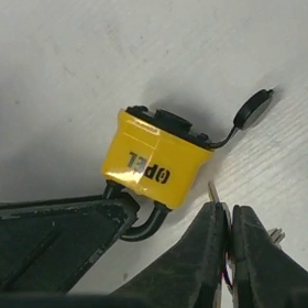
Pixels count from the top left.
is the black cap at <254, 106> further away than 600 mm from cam No.
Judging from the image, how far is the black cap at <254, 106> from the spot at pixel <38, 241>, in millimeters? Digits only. 122
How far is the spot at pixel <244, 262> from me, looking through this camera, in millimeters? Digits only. 98
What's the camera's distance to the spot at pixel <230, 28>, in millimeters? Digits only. 244
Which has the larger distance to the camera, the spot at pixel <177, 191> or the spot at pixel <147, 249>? spot at pixel <147, 249>
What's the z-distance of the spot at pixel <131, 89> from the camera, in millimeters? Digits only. 271
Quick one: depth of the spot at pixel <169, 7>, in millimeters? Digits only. 257
